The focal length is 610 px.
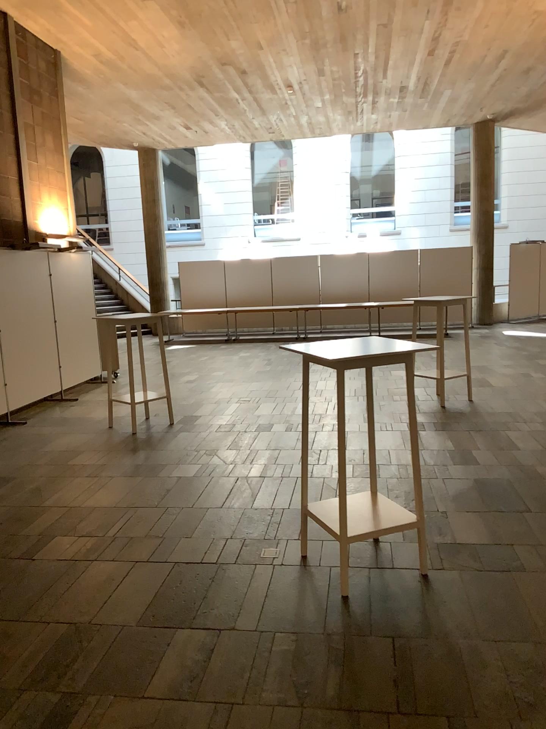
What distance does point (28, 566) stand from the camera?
3328 mm

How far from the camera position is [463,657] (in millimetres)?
2428

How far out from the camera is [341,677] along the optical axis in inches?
92.1

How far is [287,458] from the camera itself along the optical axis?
16.3 feet

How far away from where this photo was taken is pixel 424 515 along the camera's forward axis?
376 cm

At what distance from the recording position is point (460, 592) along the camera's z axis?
2.90 metres

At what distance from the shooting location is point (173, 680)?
2371 mm

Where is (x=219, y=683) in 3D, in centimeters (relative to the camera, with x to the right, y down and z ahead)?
(-20, 126, 234)

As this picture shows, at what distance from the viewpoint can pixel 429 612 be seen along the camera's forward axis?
2750mm

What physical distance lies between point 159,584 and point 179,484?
1448 mm

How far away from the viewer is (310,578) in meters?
3.12

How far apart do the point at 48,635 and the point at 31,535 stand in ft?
3.75

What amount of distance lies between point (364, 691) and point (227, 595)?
3.02ft

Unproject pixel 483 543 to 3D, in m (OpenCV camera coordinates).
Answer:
(1.18, 1.04, 3.37)

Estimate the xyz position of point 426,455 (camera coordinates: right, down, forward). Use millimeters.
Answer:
(1259, 805, 4926)

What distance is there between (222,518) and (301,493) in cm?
86
